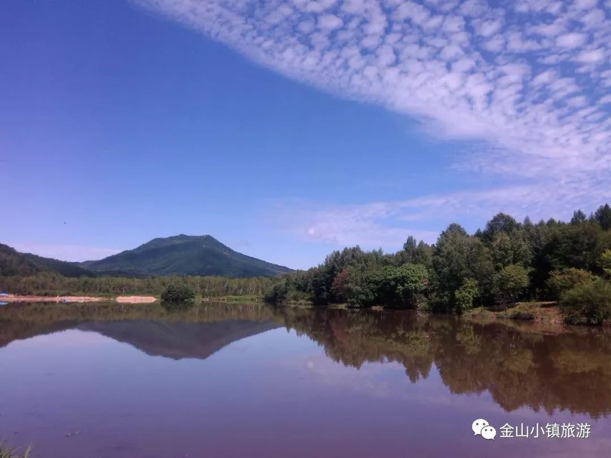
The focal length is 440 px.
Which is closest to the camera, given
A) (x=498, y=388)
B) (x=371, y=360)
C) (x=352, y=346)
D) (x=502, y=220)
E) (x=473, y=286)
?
(x=498, y=388)

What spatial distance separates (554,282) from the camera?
41.7m

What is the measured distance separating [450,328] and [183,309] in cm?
5114

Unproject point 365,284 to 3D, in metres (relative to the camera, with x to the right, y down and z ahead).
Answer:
(9.71, 9.06, 70.88)

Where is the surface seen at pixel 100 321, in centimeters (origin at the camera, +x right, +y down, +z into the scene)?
(-2287, 1034, 4872)

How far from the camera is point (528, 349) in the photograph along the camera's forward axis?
976 inches

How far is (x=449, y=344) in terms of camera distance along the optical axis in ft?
90.0

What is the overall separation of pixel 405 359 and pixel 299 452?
13524 millimetres

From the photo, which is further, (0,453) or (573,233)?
(573,233)

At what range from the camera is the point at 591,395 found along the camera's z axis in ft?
48.5

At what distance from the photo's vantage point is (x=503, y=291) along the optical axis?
48719mm

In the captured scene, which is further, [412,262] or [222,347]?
[412,262]

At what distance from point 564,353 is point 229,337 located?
2306 centimetres

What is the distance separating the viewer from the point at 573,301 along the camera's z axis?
3569 cm

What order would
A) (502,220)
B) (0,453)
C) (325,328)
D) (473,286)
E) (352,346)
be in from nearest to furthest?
(0,453) < (352,346) < (325,328) < (473,286) < (502,220)

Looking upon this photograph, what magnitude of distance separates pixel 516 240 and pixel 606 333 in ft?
76.5

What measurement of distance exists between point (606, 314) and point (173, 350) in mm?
33223

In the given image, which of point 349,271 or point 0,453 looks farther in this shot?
point 349,271

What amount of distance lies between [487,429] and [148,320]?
151 ft

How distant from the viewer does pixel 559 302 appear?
1575 inches

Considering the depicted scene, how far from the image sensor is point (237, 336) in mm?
35844

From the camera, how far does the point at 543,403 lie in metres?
14.1

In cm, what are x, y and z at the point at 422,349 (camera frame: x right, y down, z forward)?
(686, 706, 2547)
